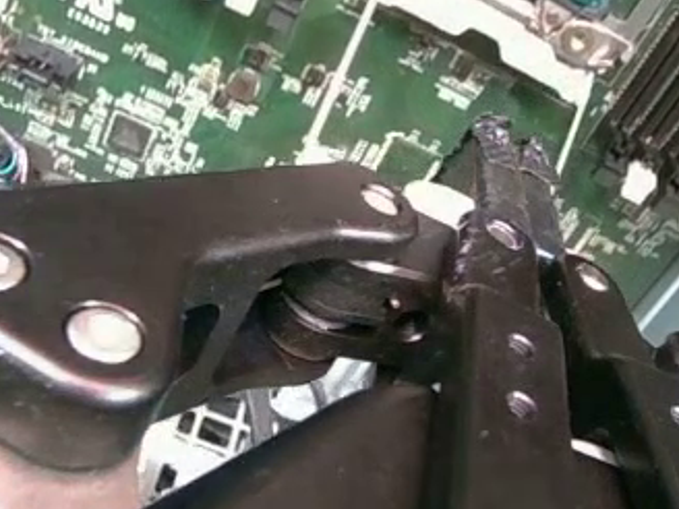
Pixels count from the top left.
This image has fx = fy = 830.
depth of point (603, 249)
It's 24.6 centimetres away.
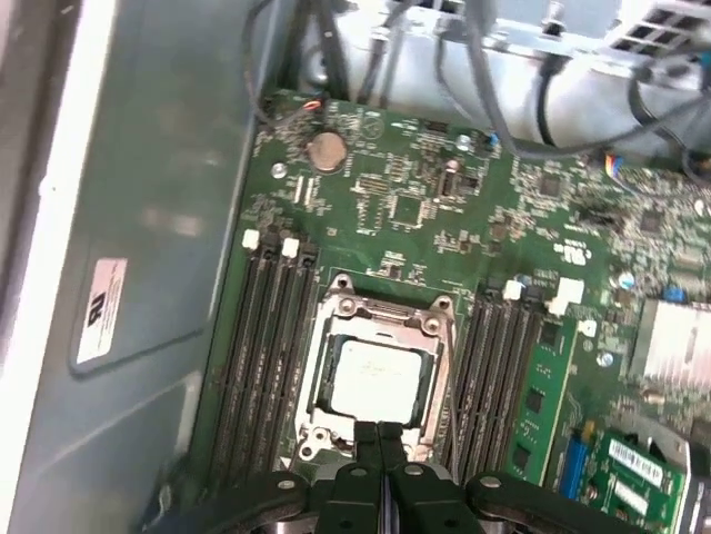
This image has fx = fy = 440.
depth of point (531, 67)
It's 24.9 centimetres away.
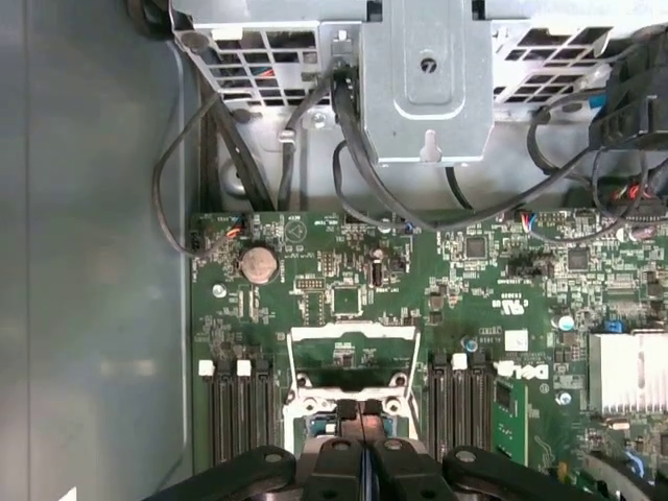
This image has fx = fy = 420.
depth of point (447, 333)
It's 23.4 centimetres away.
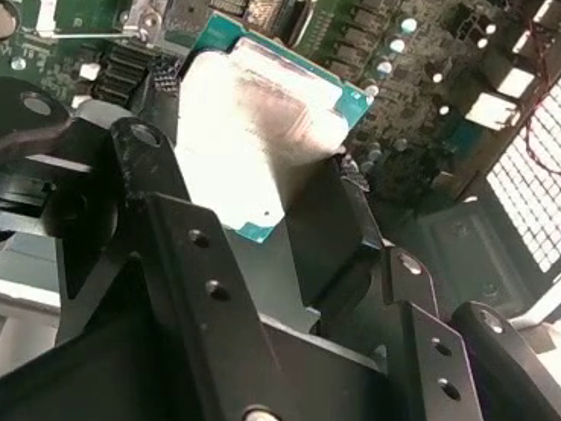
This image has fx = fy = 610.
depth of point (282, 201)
It's 14.8 centimetres away.
